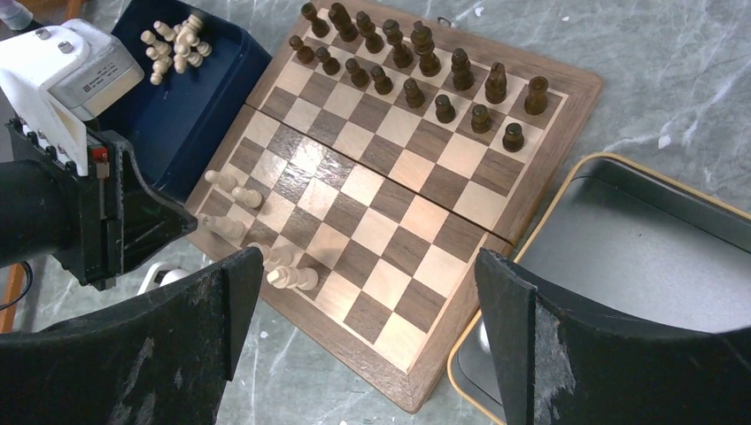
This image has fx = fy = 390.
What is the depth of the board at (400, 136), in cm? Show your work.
True span: about 28.5 cm
Edges: (293, 322), (461, 32)
Span in the image = sqrt((461 - 293)^2 + (322 - 32)^2) = 335 px
Distance = focal length * true span / span in the image = 390 * 28.5 / 335 = 33.2 cm
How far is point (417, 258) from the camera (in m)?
0.297
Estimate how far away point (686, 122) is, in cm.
28.5
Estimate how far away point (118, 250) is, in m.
0.248
